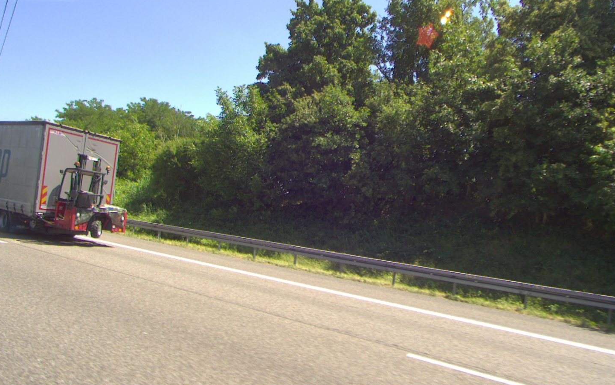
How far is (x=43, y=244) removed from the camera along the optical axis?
13004mm

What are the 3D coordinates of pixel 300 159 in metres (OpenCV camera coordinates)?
(-0.31, -1.55, 21.17)

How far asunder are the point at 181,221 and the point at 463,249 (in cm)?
1547

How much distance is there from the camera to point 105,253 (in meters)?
12.6

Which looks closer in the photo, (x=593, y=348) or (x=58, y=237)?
(x=593, y=348)

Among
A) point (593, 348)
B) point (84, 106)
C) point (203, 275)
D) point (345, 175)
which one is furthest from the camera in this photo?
point (84, 106)

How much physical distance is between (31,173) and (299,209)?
1246 centimetres

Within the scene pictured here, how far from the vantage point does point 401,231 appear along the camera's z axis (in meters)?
19.5

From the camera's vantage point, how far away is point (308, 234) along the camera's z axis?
804 inches

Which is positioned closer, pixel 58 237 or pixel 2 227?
pixel 58 237

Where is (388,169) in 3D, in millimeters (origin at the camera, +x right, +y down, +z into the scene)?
(4363, -1178, 22611)

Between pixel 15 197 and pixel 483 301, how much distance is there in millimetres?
15159

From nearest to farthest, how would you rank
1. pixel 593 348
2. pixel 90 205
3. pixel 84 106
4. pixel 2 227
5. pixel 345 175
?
pixel 593 348, pixel 90 205, pixel 2 227, pixel 345 175, pixel 84 106

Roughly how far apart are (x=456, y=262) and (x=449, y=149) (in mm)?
5480

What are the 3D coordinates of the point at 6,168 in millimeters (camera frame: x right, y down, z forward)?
(-10234, -770, 14759)

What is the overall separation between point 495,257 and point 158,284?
12.7 m

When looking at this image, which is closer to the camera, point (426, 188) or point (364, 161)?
point (426, 188)

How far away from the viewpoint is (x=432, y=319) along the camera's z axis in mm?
8415

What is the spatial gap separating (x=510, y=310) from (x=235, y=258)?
9653 mm

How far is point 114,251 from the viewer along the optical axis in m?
13.5

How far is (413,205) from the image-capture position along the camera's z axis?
21733mm

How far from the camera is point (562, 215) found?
18157mm

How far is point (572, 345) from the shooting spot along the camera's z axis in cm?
778
